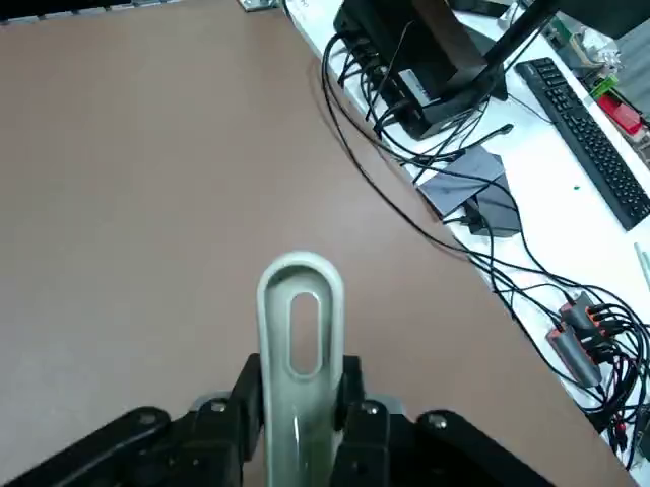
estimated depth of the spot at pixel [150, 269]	43 centimeters
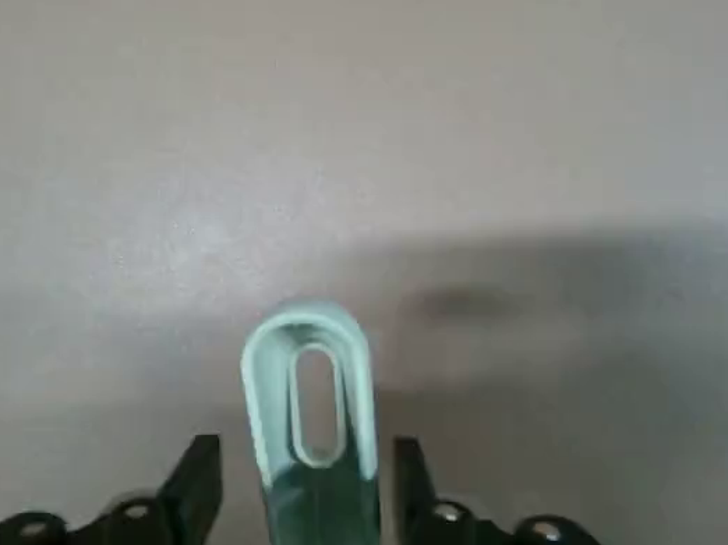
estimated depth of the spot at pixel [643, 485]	22 centimeters
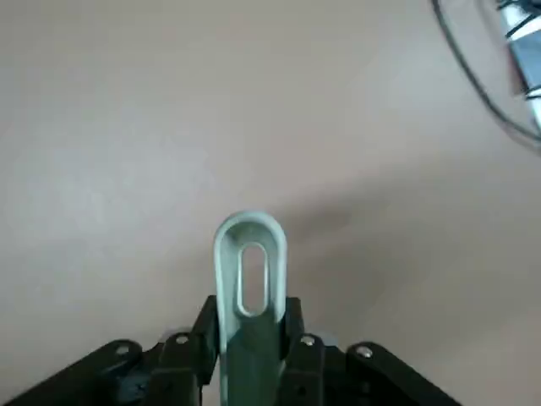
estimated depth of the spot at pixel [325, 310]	39 centimeters
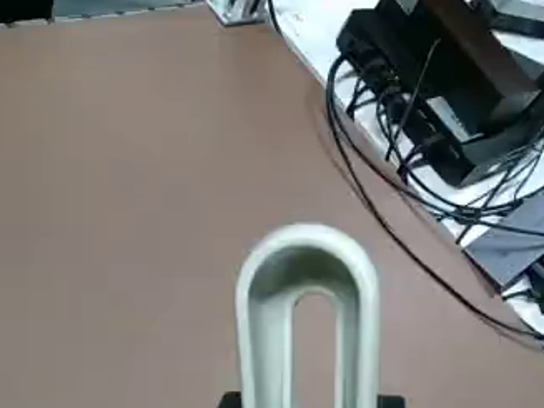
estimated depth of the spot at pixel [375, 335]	13 centimeters
